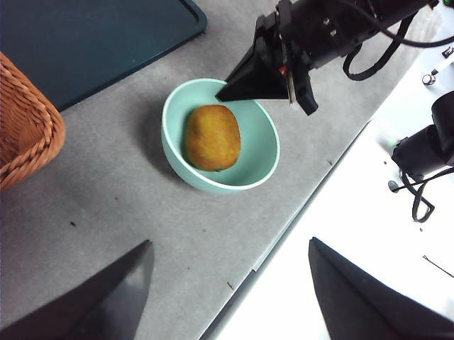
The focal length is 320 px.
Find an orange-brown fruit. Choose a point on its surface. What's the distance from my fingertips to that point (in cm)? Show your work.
Where the fingertips would meet: pixel (234, 247), depth ≈ 12.3 cm
Orange-brown fruit: pixel (212, 136), depth ≈ 32.1 cm
Forward = object depth − fingertip depth = 32.1 − 12.3 = 19.8 cm
Right of the fingertips ≈ -2.1 cm
Down from the fingertips ≈ -6.4 cm
Distance = √(forward² + right² + down²) = √(19.8² + (-2.1)² + (-6.4)²) = 20.9 cm
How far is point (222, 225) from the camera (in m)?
0.343
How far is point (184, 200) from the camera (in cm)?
33.7
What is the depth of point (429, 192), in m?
0.496
